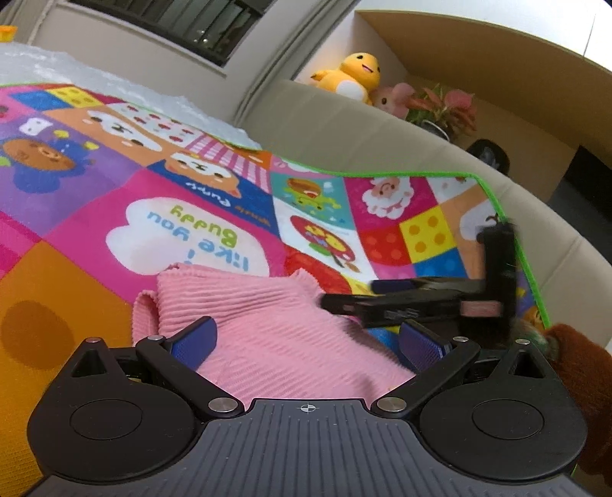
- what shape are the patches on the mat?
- mostly square
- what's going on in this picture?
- a gripper's camera looks over a folded pink ribbed garment on a colourful patchwork mat, with another dark gripper-like device reaching in from the right and a beige padded surface behind.
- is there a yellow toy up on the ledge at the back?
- yes, there's a yellow plush-looking toy up there.
- How much is the distance from the point seen at (344,126) to the colourful play mat seen at (95,237)?
- 30.8 inches
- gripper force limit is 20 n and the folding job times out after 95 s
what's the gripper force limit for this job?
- 20 n
- Looking from the camera, how much further away is the point seen at (344,126) than the colourful play mat seen at (95,237)?
- 25.4 inches
- Distance of the point at (351,44) from the lens?
- 45.5 inches
- Give me the depth of the point at (331,28).
- 44.5 inches
